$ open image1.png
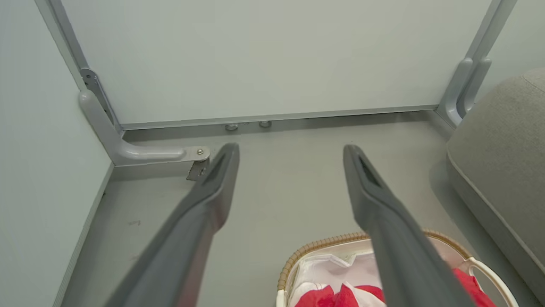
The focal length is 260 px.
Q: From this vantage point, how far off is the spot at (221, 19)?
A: 0.526m
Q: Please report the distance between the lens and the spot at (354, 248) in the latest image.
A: 0.406m
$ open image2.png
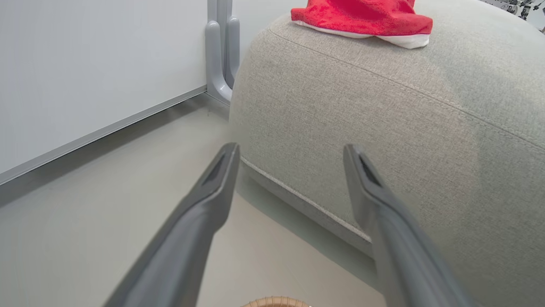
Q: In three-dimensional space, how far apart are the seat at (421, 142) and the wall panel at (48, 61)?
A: 0.516m
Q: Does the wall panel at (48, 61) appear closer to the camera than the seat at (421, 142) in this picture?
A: No
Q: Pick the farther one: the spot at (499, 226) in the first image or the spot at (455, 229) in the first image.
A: The spot at (455, 229) in the first image
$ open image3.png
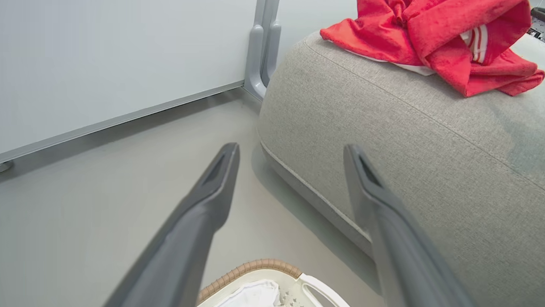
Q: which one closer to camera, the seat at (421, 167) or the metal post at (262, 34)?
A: The seat
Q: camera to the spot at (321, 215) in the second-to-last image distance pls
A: 0.403m
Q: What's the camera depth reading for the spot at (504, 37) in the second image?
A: 0.378m
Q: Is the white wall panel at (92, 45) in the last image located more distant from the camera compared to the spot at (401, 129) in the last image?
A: Yes
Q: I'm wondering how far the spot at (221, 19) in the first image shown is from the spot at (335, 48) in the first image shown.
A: 0.277m
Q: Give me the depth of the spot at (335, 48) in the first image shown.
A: 0.608m
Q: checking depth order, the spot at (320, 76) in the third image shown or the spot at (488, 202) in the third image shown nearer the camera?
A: The spot at (488, 202) in the third image shown
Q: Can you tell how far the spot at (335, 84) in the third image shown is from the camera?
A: 0.365m
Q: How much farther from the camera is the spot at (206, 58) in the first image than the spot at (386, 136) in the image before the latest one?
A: 0.300m
